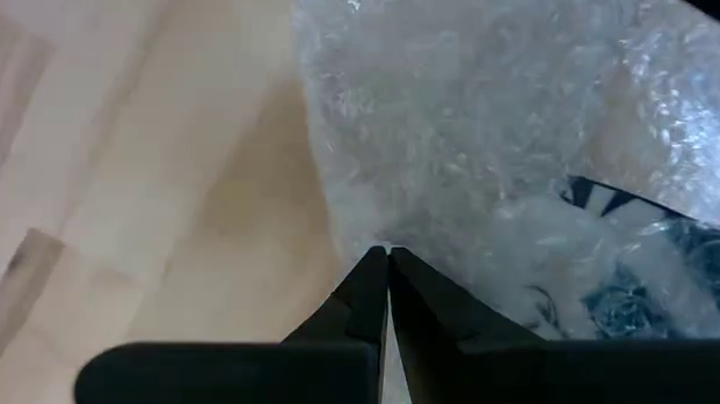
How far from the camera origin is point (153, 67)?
0.353 ft

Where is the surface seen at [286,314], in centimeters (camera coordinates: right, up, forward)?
(-2.5, -3.9, 13.1)

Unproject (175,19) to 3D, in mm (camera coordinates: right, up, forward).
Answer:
(-52, 51, 105)

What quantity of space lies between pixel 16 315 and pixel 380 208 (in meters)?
0.122

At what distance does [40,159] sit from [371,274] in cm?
10.4

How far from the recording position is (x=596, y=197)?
11.0 centimetres

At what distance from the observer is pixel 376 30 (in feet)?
0.356

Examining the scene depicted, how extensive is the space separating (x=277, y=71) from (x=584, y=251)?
4.15 inches

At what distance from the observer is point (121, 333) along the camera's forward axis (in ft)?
0.414

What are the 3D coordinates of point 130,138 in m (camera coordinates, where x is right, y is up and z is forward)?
(-0.068, 0.019, 0.112)

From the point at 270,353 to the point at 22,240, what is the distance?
0.409 feet

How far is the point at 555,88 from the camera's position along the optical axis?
108mm

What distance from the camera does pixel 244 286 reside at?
0.416 ft

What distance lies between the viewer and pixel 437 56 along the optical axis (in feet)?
0.356

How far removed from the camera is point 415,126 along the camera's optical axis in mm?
110

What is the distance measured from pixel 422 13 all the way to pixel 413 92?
23 millimetres

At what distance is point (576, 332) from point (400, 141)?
79mm

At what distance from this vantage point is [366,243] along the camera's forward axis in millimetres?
116
